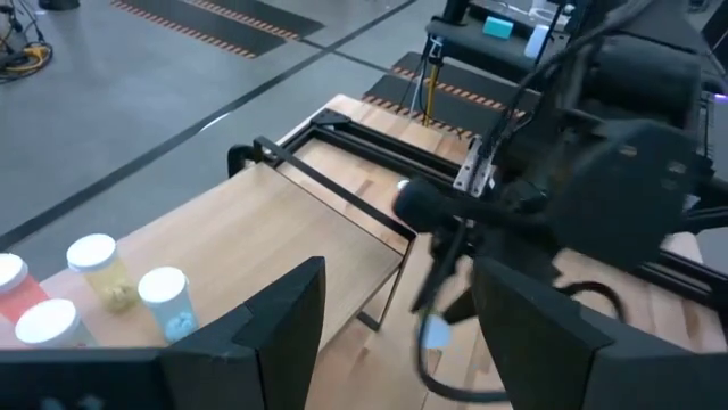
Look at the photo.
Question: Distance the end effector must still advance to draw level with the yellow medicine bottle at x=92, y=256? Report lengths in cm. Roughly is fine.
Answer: Roughly 16 cm ahead of the tips.

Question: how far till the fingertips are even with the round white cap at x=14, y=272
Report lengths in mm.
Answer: Approximately 134 mm.

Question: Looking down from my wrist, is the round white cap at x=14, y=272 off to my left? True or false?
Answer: True

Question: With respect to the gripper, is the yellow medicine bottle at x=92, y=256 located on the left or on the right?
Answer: left

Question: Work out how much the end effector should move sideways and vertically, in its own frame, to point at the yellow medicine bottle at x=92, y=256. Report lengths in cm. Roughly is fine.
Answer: Go 23 cm left and 8 cm down.

